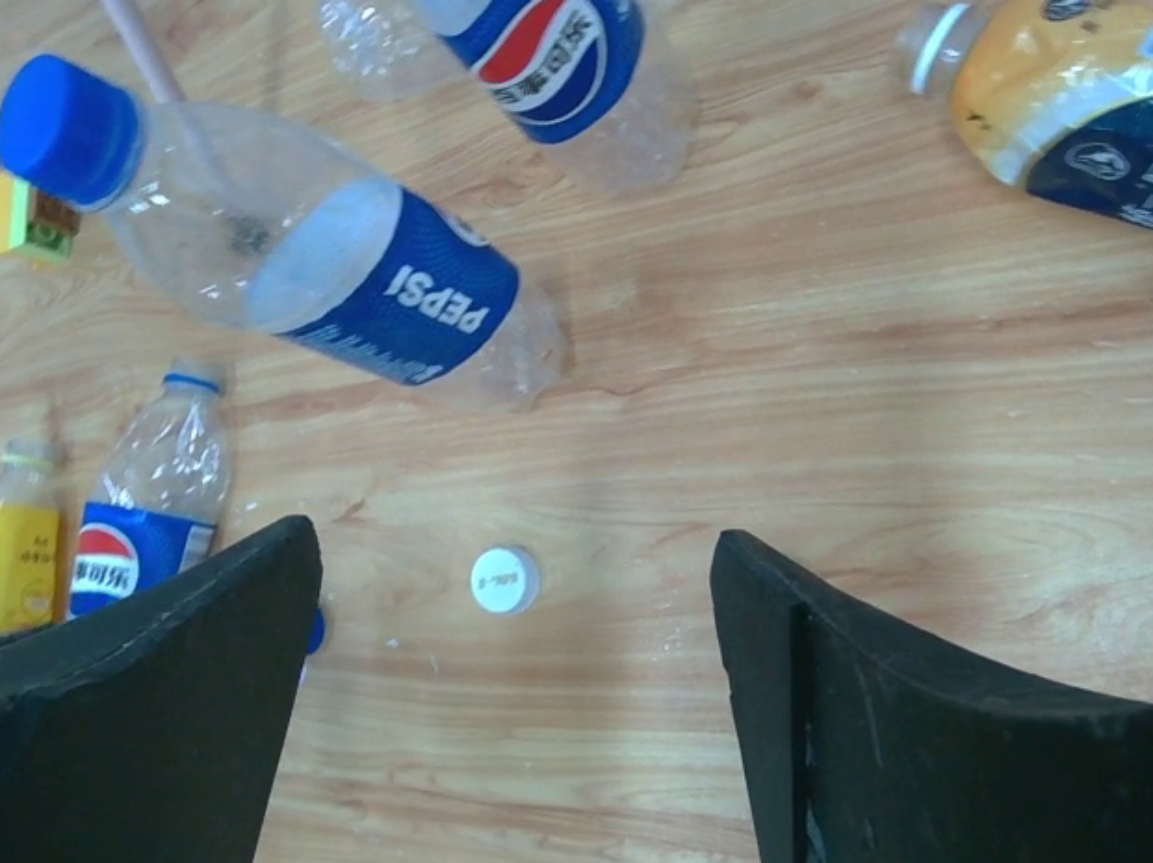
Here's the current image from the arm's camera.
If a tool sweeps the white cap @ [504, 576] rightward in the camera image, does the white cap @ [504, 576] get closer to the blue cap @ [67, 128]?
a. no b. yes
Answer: a
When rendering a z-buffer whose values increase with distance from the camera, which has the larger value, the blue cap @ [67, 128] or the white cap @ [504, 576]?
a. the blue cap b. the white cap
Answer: b
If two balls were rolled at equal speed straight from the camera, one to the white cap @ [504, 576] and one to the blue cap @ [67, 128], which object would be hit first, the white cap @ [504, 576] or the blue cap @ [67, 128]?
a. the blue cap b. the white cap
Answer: a
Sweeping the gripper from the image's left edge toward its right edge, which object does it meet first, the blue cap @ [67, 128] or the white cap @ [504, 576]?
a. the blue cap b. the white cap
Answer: a
